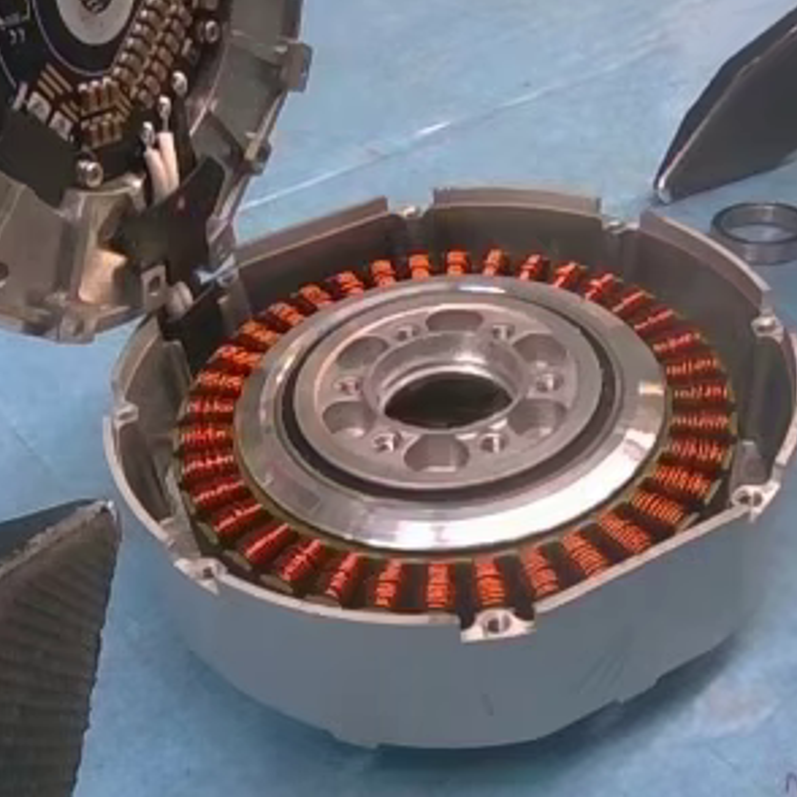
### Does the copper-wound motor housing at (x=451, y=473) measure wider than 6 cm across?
Yes

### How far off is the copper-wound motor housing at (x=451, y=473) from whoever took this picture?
Roughly 139 mm from the viewpoint.

